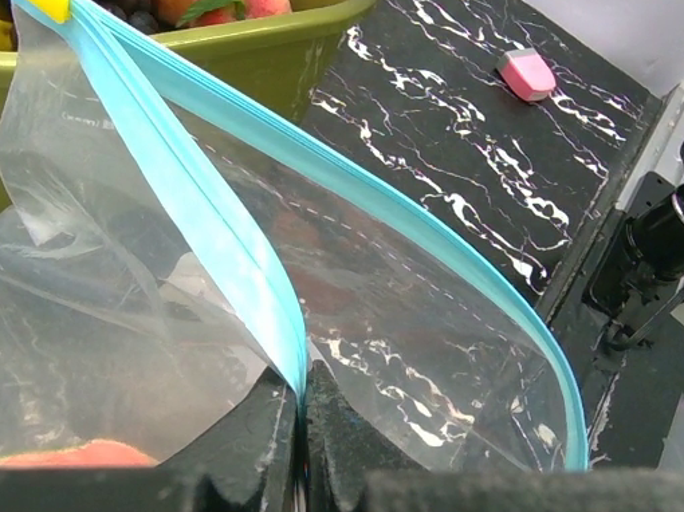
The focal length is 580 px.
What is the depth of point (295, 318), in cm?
11.8
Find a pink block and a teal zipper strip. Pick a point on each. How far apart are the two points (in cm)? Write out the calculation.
Pink block: at (526, 73), depth ≈ 57.4 cm
Teal zipper strip: at (230, 245), depth ≈ 11.7 cm
Gap across the image ≈ 31.7 cm
Depth gap = 57.4 - 11.7 = 45.7 cm
Total distance = sqrt(gap across the image^2 + depth gap^2) = sqrt(31.7^2 + 45.7^2) = 55.6 cm
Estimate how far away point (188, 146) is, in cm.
12.2
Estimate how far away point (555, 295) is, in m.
0.475
